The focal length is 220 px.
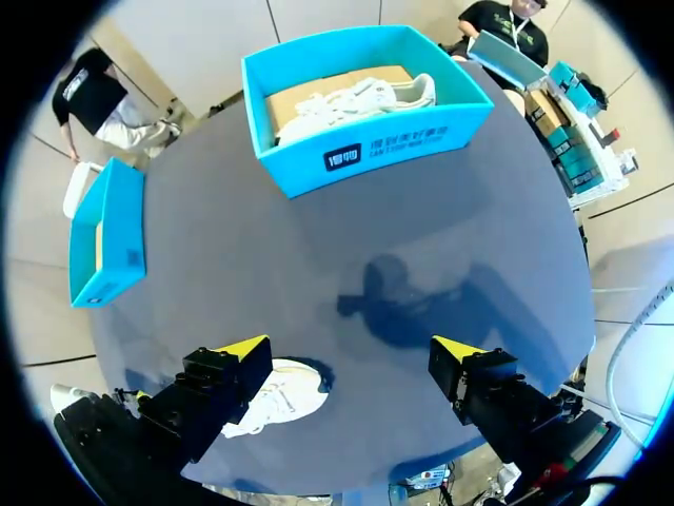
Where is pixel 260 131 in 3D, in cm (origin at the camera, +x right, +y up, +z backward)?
(-13.0, 18.3, -26.0)

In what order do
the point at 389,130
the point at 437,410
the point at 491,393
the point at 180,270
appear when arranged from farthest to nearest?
the point at 180,270 → the point at 437,410 → the point at 389,130 → the point at 491,393

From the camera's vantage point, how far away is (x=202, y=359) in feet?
0.204

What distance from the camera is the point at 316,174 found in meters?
0.320

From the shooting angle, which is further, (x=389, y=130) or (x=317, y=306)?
(x=317, y=306)

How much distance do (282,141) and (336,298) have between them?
10.68 inches

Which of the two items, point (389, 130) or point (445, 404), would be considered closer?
point (389, 130)

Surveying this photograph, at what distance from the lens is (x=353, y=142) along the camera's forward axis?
270mm

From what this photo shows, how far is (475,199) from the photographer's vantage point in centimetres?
36.4

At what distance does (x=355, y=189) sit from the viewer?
0.368 metres

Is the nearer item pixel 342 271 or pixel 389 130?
pixel 389 130

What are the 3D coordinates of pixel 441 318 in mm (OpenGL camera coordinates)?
(152, -100, -342)

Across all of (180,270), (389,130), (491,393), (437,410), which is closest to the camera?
(491,393)

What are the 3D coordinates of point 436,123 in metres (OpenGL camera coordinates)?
(0.129, 0.205, -0.273)

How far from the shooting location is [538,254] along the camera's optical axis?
35.0cm

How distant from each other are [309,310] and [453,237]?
0.274 metres

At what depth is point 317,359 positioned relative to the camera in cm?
33.8

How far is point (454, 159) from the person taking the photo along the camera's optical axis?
37.3 cm

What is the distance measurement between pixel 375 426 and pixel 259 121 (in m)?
0.553

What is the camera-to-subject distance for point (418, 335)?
0.340 meters

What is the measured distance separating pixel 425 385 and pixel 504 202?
384 mm

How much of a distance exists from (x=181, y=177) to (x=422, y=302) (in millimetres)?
580

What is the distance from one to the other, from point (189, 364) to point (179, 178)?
20.73 inches
